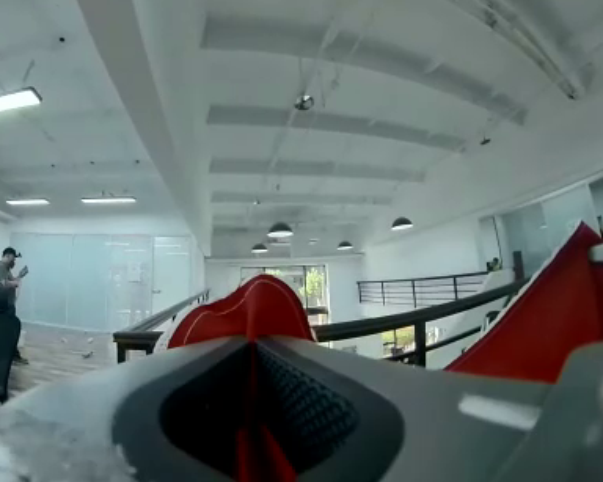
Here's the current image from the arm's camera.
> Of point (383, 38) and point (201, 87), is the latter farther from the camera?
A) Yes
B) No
A) Yes
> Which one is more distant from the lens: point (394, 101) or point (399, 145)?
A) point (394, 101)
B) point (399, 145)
B) point (399, 145)
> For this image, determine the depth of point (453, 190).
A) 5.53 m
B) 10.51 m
A) 5.53 m
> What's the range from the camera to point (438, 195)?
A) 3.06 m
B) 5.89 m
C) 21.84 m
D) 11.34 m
B) 5.89 m
